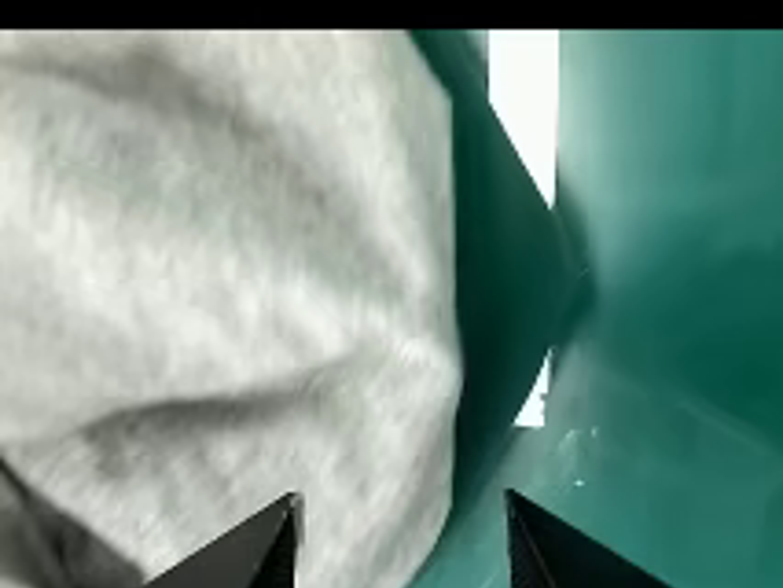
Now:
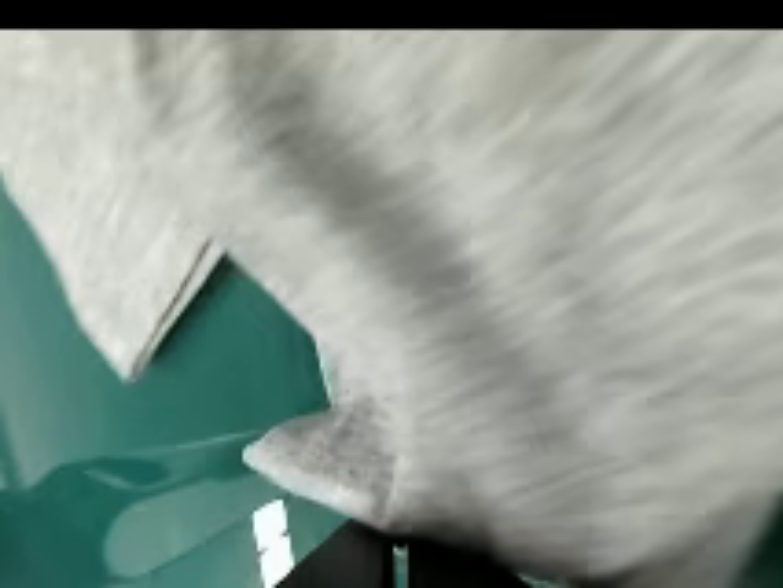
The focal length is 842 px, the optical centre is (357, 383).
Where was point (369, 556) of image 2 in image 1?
on the gripper
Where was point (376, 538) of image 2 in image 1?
on the gripper
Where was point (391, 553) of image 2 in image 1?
on the gripper
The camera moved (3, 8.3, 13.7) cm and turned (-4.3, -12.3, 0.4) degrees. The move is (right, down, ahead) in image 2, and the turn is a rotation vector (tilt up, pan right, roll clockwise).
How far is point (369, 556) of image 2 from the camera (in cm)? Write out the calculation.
In image 1: it moves with the camera, so can't triangulate
Estimated depth: about 13.3 cm
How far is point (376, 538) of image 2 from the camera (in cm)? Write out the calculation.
In image 1: it moves with the camera, so can't triangulate
Estimated depth: about 14.1 cm
